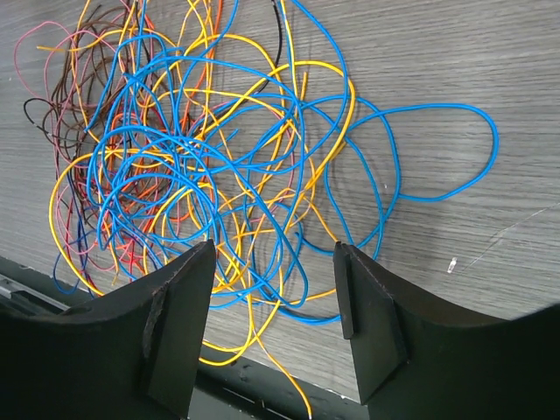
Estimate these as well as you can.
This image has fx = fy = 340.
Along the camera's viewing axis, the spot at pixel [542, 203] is 0.157 m out.
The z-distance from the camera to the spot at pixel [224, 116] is 0.237 m.
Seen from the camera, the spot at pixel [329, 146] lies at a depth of 0.206 m.
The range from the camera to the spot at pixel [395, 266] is 0.192 m.
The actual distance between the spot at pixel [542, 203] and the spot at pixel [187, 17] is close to 0.252 m.
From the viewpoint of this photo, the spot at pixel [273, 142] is 0.224 m away.
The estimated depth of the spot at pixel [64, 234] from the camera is 0.356 m.
